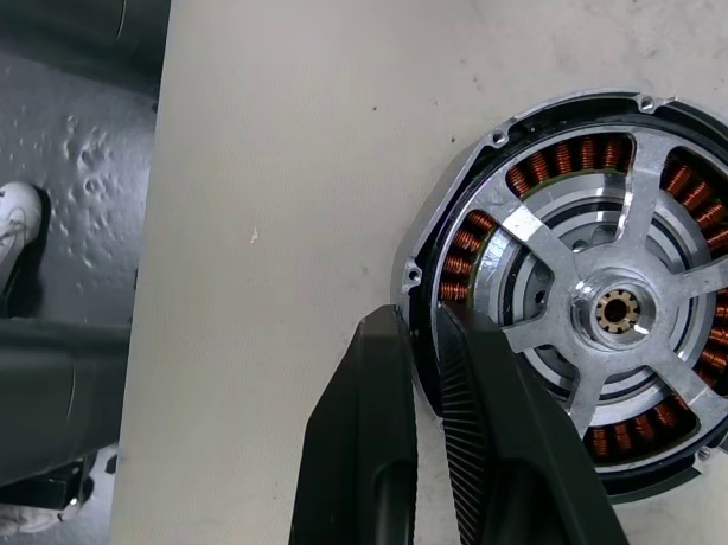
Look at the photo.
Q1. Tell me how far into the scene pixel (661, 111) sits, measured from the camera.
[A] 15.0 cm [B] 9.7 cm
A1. B

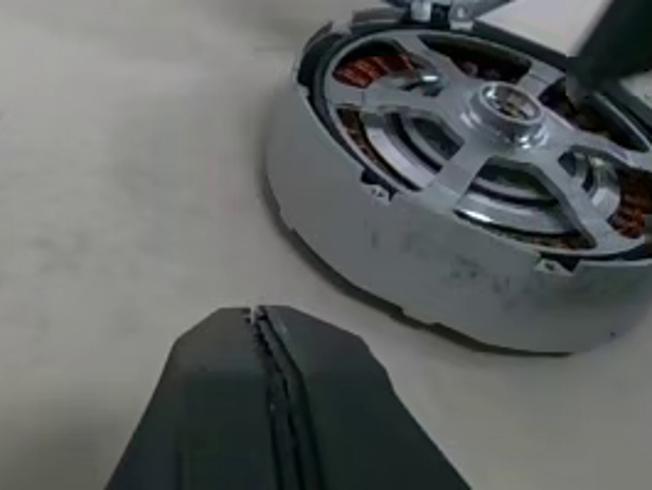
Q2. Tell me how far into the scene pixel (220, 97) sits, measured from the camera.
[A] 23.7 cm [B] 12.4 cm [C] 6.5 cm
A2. A

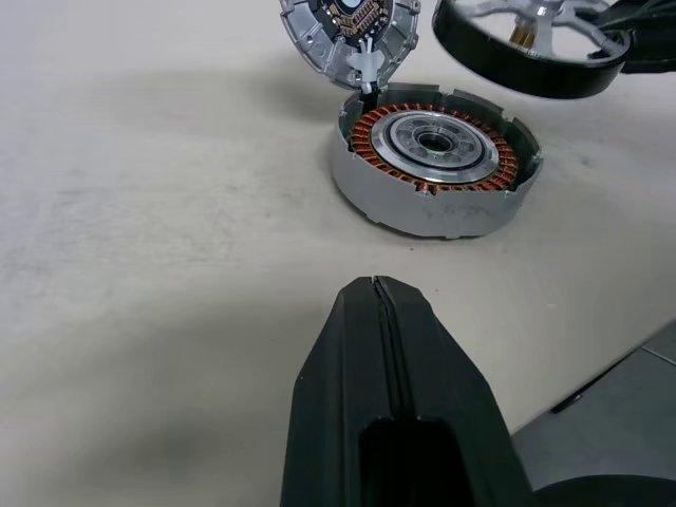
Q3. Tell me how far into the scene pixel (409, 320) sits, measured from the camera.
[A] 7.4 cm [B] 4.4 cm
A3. A

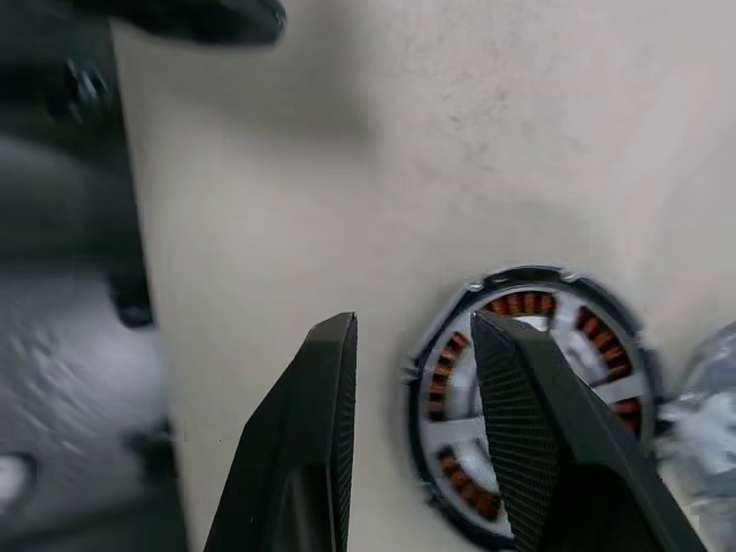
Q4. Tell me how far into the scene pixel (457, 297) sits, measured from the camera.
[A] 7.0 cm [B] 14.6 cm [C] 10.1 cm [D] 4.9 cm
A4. B

